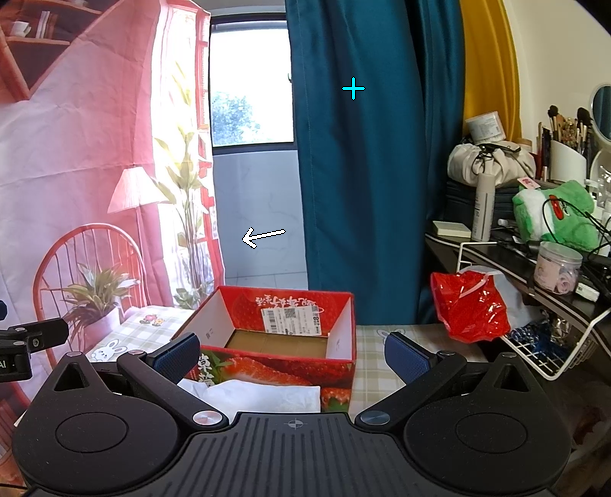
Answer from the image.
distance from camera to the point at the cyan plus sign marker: 50.2 centimetres.
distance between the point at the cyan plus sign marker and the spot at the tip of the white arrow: 183.0 centimetres.
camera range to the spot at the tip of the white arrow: 225.5 centimetres.
